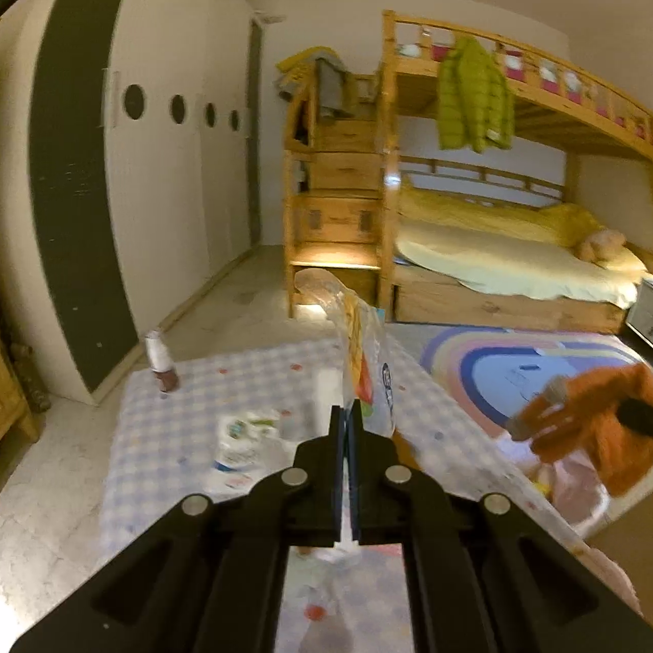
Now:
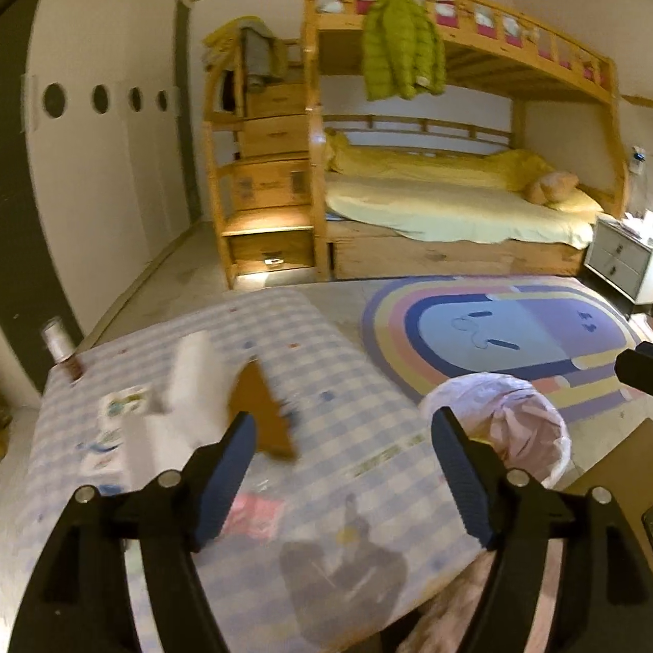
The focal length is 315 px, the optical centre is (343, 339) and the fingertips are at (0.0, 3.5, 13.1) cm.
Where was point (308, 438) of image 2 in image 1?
[428, 469]
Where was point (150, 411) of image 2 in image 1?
[283, 438]
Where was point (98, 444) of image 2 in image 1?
[222, 463]
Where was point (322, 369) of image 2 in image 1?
[429, 412]
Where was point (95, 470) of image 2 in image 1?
[229, 488]
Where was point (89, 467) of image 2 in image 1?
[218, 484]
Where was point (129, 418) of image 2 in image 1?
[265, 443]
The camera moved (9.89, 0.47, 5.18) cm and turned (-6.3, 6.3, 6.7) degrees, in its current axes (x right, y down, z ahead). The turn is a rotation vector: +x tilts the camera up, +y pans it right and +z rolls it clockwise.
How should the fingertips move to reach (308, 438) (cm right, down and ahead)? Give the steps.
Match in image 1: (428, 469)
Lens distortion: too large to triangulate
Depth by eye ≈ 27.3 cm
Right of the camera ≈ -3.1 cm
Down from the camera ≈ 9.0 cm
Offset = (right, down, depth) - fingertips = (-3.1, 9.0, 27.3) - (0.0, 3.5, 13.1) = (-3.1, 5.5, 14.2) cm
Between the fingers? no
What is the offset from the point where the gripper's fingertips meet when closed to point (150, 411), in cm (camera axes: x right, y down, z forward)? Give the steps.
Match in image 1: (283, 438)
Lens distortion: too large to triangulate
Depth by eye ≈ 25.7 cm
Right of the camera ≈ -18.6 cm
Down from the camera ≈ 7.0 cm
Offset = (right, down, depth) - fingertips = (-18.6, 7.0, 25.7) - (0.0, 3.5, 13.1) = (-18.6, 3.5, 12.6) cm
Between the fingers? no
